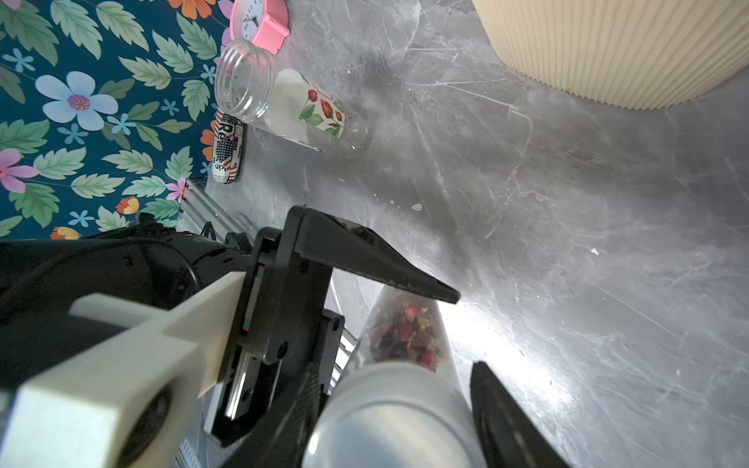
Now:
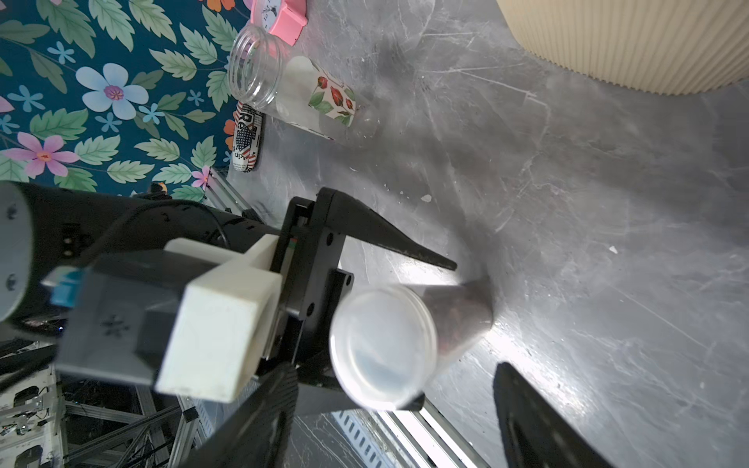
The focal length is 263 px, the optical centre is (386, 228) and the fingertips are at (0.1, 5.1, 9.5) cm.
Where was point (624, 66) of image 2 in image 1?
[598, 83]
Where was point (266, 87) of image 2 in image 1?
[257, 102]
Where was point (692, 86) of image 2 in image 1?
[658, 102]
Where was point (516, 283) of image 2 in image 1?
[507, 287]
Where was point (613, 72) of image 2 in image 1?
[589, 89]
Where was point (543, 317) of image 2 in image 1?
[533, 318]
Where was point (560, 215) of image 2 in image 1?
[545, 220]
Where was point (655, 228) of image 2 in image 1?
[631, 230]
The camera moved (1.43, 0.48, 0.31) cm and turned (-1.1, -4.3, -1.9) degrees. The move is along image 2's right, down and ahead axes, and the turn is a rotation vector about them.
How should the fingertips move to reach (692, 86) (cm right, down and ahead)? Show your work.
In image 1: (658, 102)
Lens distortion: small, but non-square pixels can throw off triangulation
Depth ≈ 17.9 cm
Right of the camera ≈ 21.0 cm
Down from the camera ≈ -9.1 cm
From the fingertips = (right, down, depth) - fingertips = (21.0, -9.1, 17.9) - (0.1, 5.1, 9.5) = (20.9, -14.2, 8.4) cm
Between the fingers? no
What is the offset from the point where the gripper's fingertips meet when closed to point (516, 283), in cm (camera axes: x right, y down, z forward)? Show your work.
In image 1: (507, 287)
Lens distortion: small
Corrected for the turn = (507, 287) rotated by (1.1, 4.3, 1.9) degrees = (529, 288)
Parallax in x = 529 - 516 = 13 px
Pixels from centre = 529 - 386 = 143 px
Depth = (focal length · move right - pixels from centre · move ahead) / parallax = (263 · 1.43 - 143 · 0.31) / 13 = (376.09 - 44.33) / 13 = 331.76 / 13 = 25.5 cm
Right of the camera ≈ 12.6 cm
Down from the camera ≈ 5.0 cm
From the fingertips = (right, down, depth) - fingertips = (12.6, 5.0, 25.5) - (0.1, 5.1, 9.5) = (12.5, -0.1, 16.0) cm
Between the fingers? no
